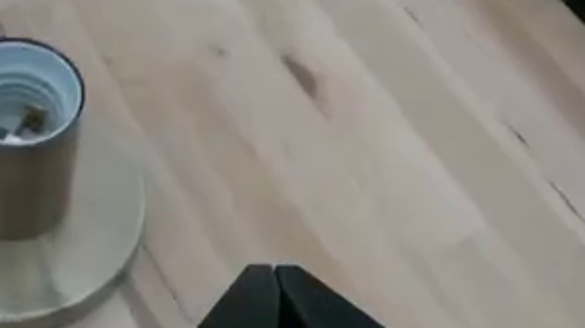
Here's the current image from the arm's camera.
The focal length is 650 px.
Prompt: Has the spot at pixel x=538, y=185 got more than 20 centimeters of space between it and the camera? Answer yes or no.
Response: yes

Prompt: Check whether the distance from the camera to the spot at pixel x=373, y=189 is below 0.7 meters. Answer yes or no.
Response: yes

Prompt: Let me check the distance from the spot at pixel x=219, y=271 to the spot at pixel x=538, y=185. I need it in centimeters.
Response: About 17.8 centimeters, straight-line.

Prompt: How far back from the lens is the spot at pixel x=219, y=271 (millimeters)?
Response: About 247 millimeters from the camera.

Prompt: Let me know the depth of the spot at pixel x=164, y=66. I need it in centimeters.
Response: Its depth is about 29.1 centimeters.

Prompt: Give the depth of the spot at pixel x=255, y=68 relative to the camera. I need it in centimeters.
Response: 31.1 centimeters or so.

